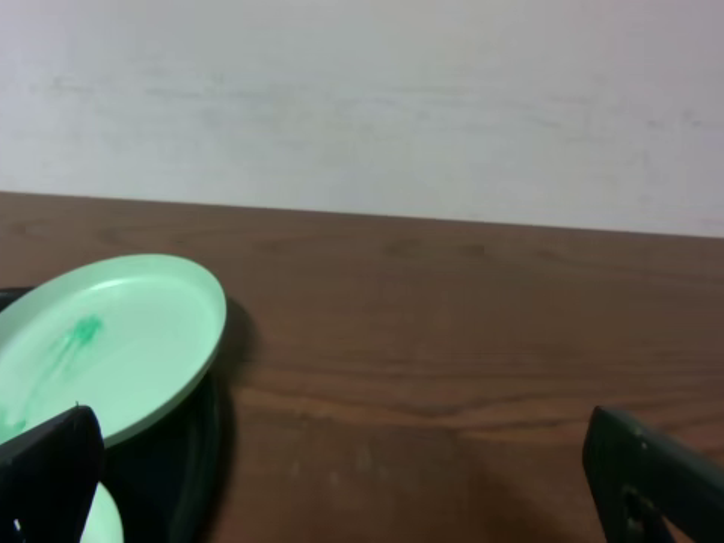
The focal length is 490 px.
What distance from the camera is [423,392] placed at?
0.351m

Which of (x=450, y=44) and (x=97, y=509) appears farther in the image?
(x=450, y=44)

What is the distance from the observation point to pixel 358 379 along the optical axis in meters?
0.360

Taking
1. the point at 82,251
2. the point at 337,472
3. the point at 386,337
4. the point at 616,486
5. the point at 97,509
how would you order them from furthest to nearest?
1. the point at 82,251
2. the point at 386,337
3. the point at 337,472
4. the point at 97,509
5. the point at 616,486

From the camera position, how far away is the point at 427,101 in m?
0.541

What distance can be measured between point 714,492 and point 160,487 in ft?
0.893

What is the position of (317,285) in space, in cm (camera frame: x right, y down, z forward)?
(-4.3, 1.4, 46.9)

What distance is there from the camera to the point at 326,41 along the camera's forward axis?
51.7 cm

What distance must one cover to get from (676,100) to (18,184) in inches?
31.55

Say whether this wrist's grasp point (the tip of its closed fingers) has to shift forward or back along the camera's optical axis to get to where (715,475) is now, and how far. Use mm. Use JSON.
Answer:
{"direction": "back", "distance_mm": 26}

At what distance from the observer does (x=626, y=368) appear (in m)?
0.383

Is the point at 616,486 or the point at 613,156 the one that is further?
the point at 613,156

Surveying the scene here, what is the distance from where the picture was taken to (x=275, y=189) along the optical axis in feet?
1.990

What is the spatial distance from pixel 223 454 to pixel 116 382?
0.294 feet

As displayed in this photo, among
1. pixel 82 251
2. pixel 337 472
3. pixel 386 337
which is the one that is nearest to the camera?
pixel 337 472

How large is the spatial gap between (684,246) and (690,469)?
1.967 feet

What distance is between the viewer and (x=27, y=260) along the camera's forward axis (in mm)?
488

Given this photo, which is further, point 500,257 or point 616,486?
point 500,257

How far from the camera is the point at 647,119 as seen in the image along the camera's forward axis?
53.5 cm

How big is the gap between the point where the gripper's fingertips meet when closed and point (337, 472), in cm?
21.2

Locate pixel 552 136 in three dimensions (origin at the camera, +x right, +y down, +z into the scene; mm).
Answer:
(210, -149, 551)

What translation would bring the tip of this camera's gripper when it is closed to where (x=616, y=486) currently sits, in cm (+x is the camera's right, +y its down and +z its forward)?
(5.0, 0.3, -0.7)

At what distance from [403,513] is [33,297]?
1.018 ft

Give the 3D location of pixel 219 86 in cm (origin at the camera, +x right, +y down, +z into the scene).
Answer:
(-16.3, -21.1, 54.8)

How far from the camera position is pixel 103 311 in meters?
0.366

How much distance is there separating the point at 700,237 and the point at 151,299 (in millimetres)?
610

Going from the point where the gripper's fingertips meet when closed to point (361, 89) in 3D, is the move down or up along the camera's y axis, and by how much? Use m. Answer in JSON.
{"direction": "up", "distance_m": 0.235}
